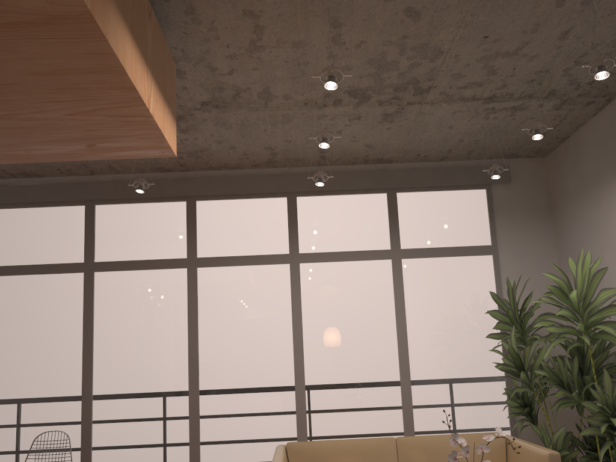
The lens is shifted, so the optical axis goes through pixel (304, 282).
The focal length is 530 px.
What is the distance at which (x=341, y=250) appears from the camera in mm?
5321

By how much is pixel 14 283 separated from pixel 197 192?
2.01 meters

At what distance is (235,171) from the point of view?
17.9ft

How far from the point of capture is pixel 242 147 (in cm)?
491

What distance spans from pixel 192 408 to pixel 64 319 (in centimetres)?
153

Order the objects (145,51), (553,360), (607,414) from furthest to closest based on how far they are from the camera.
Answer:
(553,360)
(607,414)
(145,51)

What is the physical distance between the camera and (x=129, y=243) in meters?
5.31

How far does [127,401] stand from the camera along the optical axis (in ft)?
16.7

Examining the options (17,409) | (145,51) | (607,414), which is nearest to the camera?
(145,51)

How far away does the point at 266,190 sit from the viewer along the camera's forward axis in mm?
5364

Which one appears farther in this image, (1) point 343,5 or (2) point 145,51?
(1) point 343,5

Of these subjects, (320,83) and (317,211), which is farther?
(317,211)

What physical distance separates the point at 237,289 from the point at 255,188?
104cm

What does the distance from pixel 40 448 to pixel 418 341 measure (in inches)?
143

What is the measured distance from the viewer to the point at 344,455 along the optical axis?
3.81 meters

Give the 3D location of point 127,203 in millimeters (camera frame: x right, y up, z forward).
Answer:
(-1783, 805, 5370)

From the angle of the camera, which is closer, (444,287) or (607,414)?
(607,414)

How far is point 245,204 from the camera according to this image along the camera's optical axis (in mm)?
5386

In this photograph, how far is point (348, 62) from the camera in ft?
11.8

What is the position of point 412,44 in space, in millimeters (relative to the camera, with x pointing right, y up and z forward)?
(697, 1534, 3416)

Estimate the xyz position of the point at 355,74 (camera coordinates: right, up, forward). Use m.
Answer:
(0.36, 1.47, 3.74)

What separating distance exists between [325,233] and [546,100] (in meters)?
2.26

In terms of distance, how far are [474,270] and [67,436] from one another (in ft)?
14.0
